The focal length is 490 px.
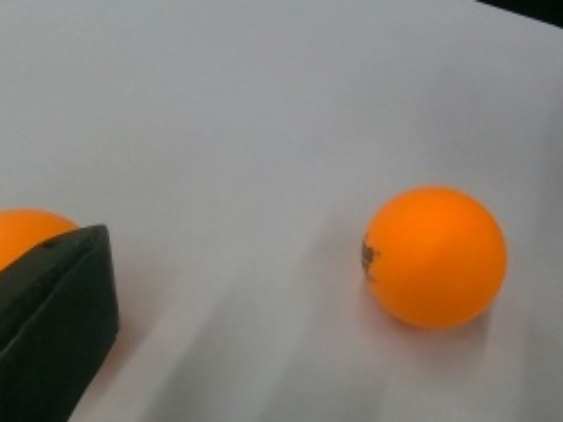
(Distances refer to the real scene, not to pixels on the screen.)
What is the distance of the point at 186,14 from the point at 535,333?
219 mm

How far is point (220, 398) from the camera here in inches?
4.99

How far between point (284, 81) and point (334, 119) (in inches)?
1.30

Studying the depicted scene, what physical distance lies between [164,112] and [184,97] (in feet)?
0.04

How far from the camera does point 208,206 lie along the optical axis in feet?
0.56

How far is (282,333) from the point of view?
0.14 meters

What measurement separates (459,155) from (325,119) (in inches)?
2.33

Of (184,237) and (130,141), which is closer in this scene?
(184,237)

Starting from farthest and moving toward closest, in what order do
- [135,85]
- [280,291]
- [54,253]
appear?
[135,85] → [280,291] → [54,253]

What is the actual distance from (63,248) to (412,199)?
9.0 cm

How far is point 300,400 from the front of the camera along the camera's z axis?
128mm

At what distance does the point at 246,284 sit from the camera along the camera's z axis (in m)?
0.15

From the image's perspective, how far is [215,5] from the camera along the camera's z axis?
10.44 inches

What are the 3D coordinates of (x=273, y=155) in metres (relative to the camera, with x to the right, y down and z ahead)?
(-0.003, -0.022, 0.191)

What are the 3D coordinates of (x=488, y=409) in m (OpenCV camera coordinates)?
(0.057, 0.055, 0.132)

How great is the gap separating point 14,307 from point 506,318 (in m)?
0.14

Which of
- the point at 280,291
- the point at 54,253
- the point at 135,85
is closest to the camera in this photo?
the point at 54,253

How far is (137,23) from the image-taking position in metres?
0.24

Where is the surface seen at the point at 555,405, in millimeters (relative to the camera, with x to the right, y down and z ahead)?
(78, 56, 136)

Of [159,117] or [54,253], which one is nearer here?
[54,253]

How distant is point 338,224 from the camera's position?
0.17 m

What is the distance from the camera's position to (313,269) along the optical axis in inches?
6.19

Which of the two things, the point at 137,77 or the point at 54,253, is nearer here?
the point at 54,253
